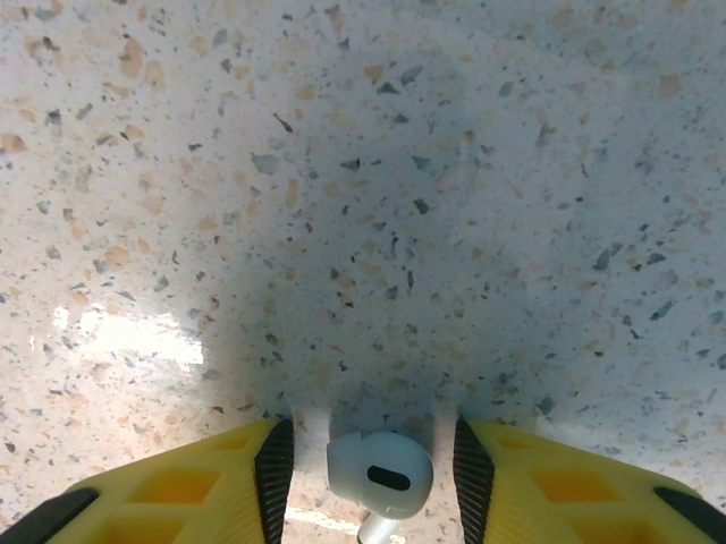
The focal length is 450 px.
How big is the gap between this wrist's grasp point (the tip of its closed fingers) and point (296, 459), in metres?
0.02

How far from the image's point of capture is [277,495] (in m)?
0.08

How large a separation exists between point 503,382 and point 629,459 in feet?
0.11

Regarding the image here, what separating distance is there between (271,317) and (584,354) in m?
0.06

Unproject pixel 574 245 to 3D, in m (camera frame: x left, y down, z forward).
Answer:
(-0.038, -0.006, 0.079)

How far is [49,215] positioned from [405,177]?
0.06m

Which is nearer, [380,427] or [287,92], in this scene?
[287,92]

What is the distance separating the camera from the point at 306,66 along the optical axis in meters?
0.07

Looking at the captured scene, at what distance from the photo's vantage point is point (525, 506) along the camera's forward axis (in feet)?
0.19

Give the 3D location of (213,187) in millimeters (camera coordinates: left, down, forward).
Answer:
(26, -15, 76)

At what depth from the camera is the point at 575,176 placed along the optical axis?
7.5cm

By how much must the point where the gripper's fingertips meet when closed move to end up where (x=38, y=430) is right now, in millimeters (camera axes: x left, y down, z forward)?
(71, -2, 0)

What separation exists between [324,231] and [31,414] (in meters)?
0.07

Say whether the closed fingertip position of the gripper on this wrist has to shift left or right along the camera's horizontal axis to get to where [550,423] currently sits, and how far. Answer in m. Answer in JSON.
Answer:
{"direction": "right", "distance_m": 0.037}

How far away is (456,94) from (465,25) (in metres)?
0.01

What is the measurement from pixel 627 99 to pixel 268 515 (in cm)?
9.2

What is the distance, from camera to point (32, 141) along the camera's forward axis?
74 millimetres

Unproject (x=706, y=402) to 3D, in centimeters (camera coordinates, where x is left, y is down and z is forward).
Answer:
(-7.0, 2.6, 8.9)

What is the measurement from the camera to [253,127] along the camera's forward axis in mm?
73

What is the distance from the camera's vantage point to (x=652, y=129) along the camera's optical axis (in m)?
0.07

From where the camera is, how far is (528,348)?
0.09m

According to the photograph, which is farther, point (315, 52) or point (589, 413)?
point (589, 413)

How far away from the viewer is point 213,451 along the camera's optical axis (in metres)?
0.07

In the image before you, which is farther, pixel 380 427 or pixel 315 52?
pixel 380 427
